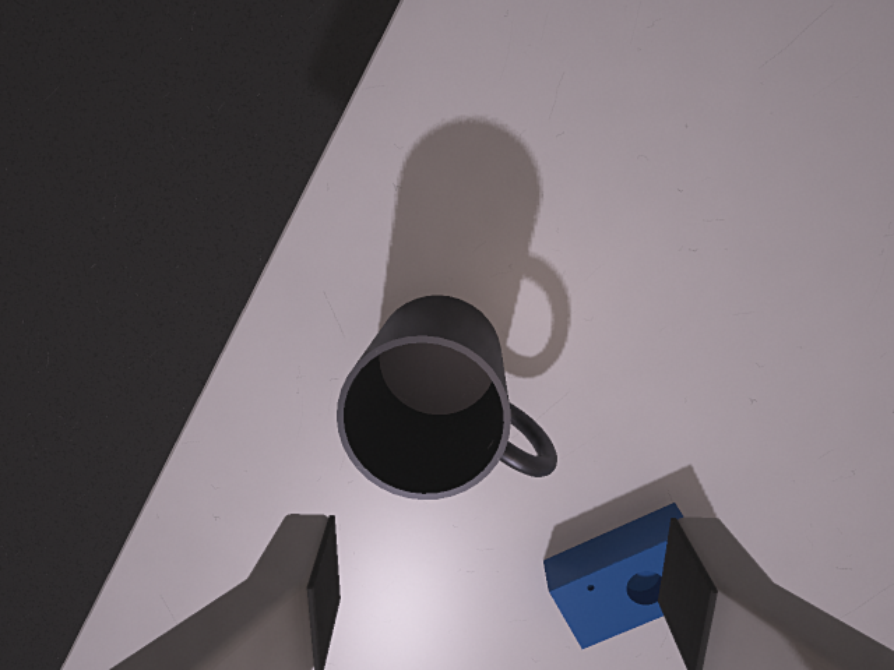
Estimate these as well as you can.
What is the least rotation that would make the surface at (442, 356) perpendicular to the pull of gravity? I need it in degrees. Around 0 degrees.
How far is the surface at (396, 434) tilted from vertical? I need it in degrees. Around 0 degrees.
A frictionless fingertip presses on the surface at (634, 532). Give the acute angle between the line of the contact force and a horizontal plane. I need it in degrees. Around 0 degrees.
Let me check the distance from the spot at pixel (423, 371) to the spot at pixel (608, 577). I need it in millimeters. Around 162 millimeters.
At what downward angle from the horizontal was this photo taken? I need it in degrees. Around 76 degrees.
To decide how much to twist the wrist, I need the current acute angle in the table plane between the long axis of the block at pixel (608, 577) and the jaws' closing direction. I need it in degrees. Around 29 degrees.
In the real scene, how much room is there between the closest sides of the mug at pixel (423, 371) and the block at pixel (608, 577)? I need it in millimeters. Around 88 millimeters.
